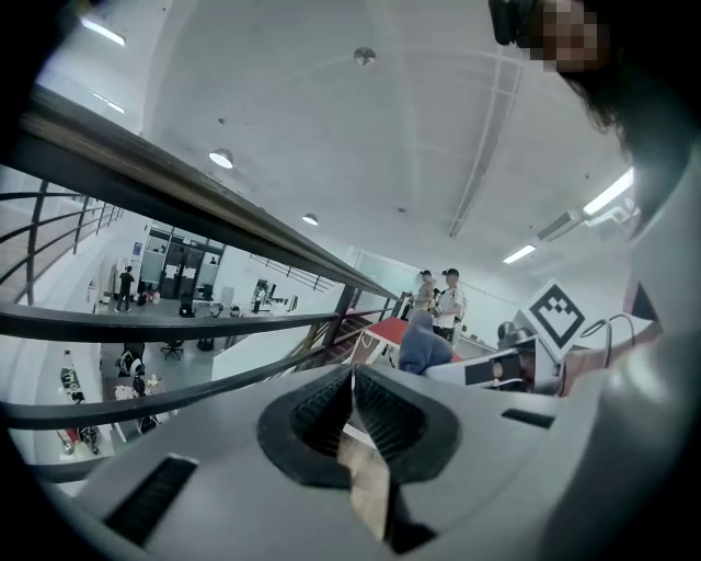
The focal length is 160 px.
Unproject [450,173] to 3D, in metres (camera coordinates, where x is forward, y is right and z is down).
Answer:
(2.847, 2.044, -2.263)

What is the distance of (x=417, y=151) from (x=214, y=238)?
3826mm

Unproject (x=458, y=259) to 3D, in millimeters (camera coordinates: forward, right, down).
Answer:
(4960, 3475, -720)

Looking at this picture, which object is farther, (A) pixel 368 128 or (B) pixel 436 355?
(A) pixel 368 128

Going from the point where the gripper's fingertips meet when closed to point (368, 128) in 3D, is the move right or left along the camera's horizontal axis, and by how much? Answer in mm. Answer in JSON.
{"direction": "right", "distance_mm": 279}

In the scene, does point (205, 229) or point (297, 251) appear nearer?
point (205, 229)

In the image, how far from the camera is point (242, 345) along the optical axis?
2.195 m

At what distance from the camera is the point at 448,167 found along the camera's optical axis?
8.933 feet

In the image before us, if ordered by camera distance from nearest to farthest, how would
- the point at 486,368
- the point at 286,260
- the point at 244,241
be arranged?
the point at 486,368 < the point at 244,241 < the point at 286,260

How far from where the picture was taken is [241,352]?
7.052ft

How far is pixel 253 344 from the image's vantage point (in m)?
2.345

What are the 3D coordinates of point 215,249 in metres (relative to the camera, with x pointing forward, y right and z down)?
(6.874, -6.988, -1.592)

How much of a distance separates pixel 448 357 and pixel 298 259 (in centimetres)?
39.8

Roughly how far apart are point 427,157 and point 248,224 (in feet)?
12.504

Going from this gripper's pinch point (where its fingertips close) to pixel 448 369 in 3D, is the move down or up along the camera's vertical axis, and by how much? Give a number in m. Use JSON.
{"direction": "down", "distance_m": 0.047}

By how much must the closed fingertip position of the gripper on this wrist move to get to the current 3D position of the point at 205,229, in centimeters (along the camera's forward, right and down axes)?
(9.7, -24.5, -13.5)

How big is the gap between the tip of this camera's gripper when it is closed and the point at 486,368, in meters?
0.142

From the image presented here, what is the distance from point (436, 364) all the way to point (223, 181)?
24.802ft

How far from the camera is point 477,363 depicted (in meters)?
0.144

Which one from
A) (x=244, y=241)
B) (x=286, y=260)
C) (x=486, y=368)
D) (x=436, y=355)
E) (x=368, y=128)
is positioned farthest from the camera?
(x=368, y=128)

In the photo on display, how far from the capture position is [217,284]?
712.2cm

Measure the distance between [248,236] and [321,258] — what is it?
25.1 cm

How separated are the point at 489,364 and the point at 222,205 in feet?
1.351

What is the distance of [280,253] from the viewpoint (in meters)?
0.368

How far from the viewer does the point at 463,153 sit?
2281mm

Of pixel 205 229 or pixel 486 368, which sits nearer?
pixel 486 368

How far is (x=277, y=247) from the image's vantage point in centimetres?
35.2
